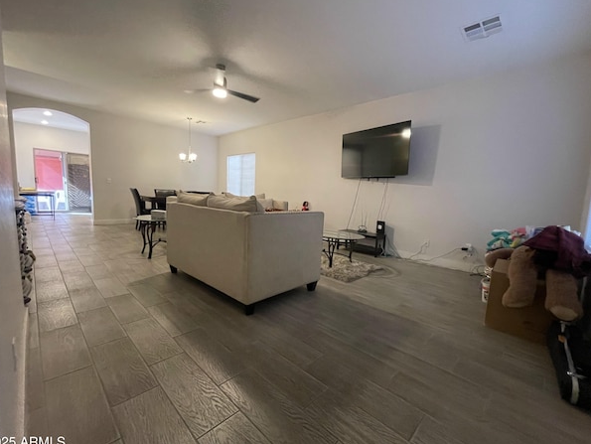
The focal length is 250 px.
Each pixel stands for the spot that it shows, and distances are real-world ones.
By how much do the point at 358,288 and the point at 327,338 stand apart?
41.7 inches

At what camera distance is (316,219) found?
2441 mm

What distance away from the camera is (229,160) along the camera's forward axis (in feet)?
25.9

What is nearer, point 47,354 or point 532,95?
point 47,354

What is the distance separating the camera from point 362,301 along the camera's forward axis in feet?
7.85

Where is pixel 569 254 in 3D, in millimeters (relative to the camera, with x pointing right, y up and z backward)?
(1894, -228, -1690)

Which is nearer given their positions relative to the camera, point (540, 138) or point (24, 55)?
point (540, 138)

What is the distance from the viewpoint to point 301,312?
7.01 ft

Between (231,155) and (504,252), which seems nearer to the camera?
(504,252)

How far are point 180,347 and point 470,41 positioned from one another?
12.6 feet

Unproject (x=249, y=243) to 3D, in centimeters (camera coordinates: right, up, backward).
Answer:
(-35, -17, -197)

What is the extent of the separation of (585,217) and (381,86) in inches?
114

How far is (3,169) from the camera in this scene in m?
1.24

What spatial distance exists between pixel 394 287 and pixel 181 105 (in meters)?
5.27

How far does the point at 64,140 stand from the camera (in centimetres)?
864

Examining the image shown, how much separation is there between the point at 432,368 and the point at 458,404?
0.88 ft

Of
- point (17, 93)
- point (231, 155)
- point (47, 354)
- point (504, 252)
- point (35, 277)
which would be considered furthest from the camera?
point (231, 155)

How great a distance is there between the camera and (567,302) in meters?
1.54

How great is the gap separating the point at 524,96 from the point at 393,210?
2129 millimetres

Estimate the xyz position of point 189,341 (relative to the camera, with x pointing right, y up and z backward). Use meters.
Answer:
(-0.70, -0.79, -1.69)

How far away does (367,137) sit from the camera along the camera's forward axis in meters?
4.32

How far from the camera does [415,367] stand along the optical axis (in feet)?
4.94

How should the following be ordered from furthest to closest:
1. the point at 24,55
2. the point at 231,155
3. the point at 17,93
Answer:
the point at 231,155 > the point at 17,93 > the point at 24,55
